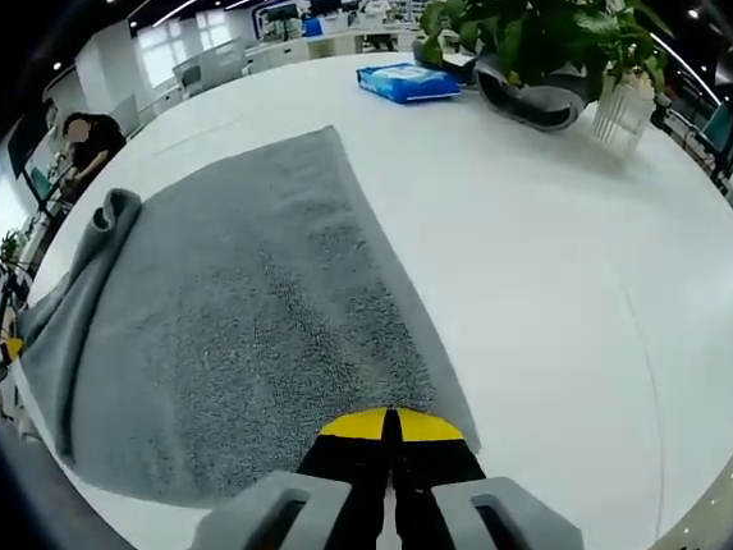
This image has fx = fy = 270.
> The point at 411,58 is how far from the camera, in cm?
About 60.5 cm.
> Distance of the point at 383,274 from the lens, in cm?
About 16.1 cm.
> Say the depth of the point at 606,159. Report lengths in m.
About 0.248 m.
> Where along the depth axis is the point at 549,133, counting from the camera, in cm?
About 27.9 cm.
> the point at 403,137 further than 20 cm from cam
Yes.
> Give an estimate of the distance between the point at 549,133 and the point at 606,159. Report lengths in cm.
About 9.9 cm.
